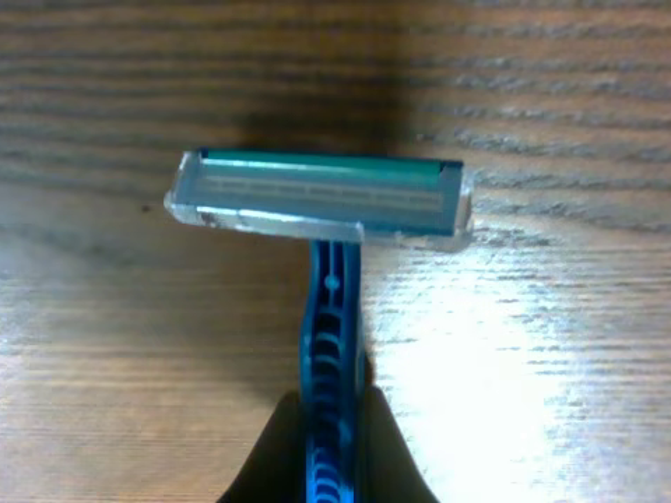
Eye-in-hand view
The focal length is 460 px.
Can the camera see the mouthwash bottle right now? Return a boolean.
False
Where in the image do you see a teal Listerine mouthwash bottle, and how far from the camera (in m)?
I can't answer that: there isn't a teal Listerine mouthwash bottle in the photo.
At which pixel can you see a razor, and how far away, in m?
(320, 203), 0.060 m
Need depth of the point at (143, 368) from the camera.
Maybe 0.095 m.
